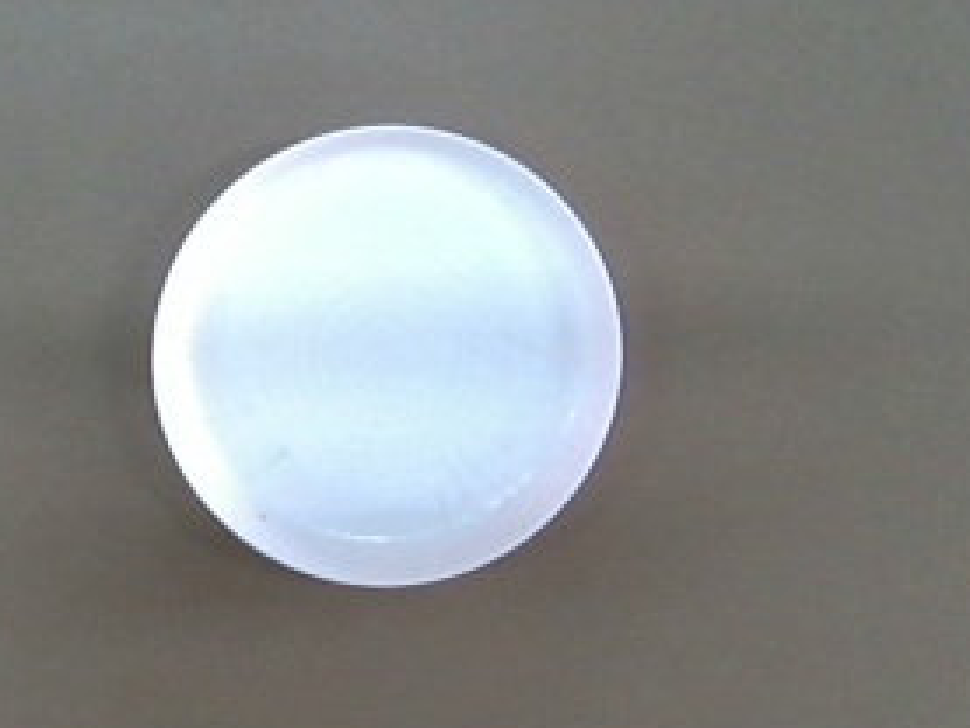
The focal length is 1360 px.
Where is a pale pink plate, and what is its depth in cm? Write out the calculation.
Location: (390, 351)
Edge pixels: (152, 357), (625, 357)
Size in pixels = 625 - 152 = 473 px
Actual size ≈ 18.6 cm
Distance from the camera = focal length * actual size / size in pixels = 1360 * 18.6 / 473 = 53.5 cm
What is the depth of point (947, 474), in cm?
56.2
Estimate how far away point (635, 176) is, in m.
0.536
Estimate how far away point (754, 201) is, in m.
0.538
